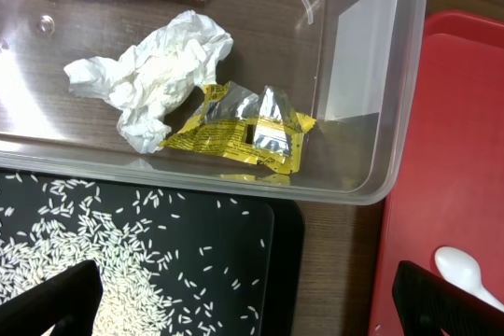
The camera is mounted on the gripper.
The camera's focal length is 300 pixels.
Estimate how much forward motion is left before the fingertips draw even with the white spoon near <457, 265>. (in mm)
135 millimetres

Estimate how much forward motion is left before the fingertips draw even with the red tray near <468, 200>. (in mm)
169 millimetres

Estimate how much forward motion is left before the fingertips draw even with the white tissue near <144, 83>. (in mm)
126 millimetres

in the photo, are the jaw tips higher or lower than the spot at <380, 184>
Lower

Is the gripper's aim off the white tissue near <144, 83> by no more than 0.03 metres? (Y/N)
N

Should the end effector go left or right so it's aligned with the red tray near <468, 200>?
Right

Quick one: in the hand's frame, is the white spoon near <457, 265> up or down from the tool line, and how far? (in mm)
Down 126 millimetres

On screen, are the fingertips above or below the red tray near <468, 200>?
Below

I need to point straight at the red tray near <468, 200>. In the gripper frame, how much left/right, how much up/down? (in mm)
Right 204 millimetres / down 77 millimetres

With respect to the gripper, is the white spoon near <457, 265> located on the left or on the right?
Right

